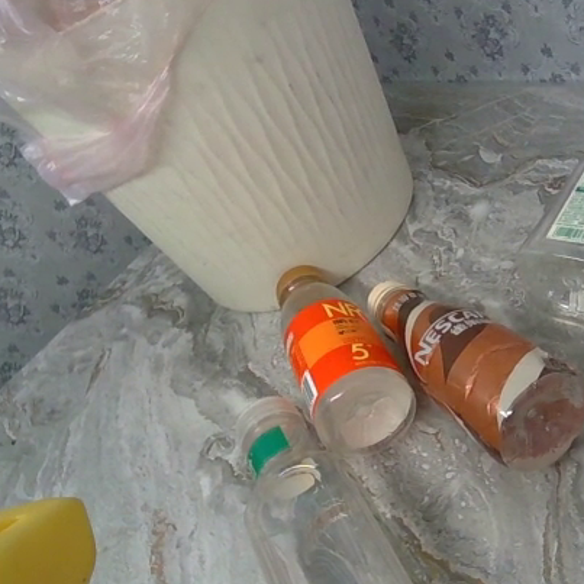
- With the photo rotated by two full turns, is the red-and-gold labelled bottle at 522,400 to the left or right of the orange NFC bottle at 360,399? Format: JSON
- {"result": "right"}
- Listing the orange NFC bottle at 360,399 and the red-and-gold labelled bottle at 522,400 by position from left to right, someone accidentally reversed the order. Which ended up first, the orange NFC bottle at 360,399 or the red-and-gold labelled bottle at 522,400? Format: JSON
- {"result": "the red-and-gold labelled bottle"}
